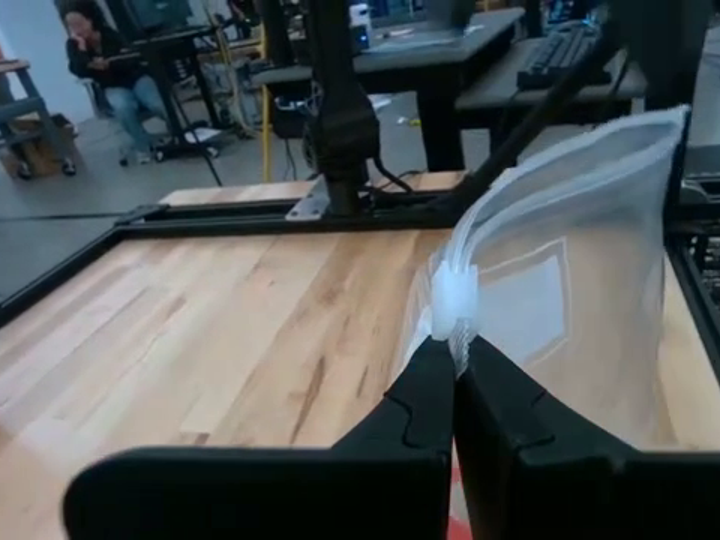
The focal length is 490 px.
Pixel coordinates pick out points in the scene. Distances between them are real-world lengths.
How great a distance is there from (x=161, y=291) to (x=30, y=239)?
3383 millimetres

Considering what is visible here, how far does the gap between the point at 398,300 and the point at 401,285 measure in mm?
25

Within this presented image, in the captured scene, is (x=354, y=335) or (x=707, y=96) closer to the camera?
(x=354, y=335)

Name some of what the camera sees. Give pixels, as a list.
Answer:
- bag [582,285]

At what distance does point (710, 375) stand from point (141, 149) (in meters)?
4.881

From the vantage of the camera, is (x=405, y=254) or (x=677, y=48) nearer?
(x=677, y=48)

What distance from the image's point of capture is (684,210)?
0.486 m

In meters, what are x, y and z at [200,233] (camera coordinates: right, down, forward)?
(-0.226, -0.052, 0.720)

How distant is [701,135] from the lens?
280.0 cm

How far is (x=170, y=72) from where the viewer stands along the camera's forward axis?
4.350 meters

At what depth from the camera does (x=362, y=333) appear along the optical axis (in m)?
0.452

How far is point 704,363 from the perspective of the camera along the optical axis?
334 millimetres

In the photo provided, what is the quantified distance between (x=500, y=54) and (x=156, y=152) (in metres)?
4.054

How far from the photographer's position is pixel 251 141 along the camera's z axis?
4525 millimetres

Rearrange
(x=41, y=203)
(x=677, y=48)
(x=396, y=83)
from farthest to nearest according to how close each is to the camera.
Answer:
1. (x=41, y=203)
2. (x=396, y=83)
3. (x=677, y=48)

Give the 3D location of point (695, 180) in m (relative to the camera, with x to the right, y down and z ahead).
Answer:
(0.388, -0.104, 0.526)

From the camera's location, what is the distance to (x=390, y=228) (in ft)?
2.026

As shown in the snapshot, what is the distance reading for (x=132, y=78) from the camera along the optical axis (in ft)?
14.044
